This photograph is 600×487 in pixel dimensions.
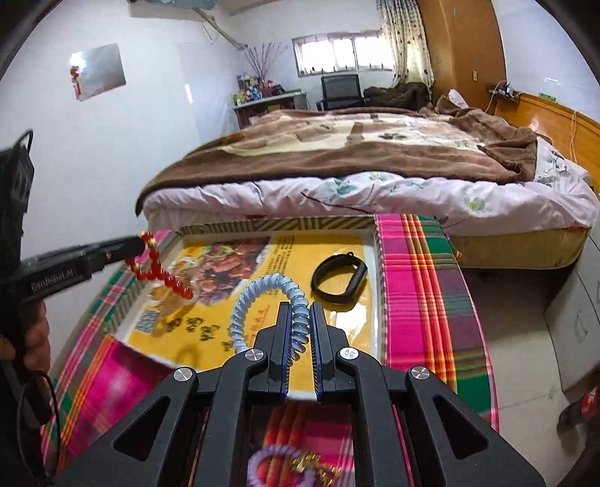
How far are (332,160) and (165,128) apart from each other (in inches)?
57.93

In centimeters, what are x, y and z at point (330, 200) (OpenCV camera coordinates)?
(8.1, -12.8, 56.7)

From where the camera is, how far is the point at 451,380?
0.147 m

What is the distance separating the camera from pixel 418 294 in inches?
8.96

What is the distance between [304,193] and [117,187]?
128.5 centimetres

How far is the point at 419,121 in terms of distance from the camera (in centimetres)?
117.2

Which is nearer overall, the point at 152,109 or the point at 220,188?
the point at 220,188

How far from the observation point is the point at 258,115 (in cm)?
229.4

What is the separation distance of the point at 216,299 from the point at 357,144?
77.0 cm

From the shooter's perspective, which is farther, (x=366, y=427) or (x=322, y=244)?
(x=322, y=244)

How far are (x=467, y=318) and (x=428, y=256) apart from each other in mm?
102

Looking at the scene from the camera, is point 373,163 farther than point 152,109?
No

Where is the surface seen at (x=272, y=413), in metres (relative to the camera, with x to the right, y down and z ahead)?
(-0.022, 0.138, 0.162)

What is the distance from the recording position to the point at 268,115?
1621mm

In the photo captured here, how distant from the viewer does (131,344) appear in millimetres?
231

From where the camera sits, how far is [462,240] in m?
0.506

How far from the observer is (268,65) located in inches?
82.48

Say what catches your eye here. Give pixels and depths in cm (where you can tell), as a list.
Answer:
- pale blue coiled bracelet (262, 288)
- plaid cloth (423, 284): 23.5 cm
- black band (339, 275)
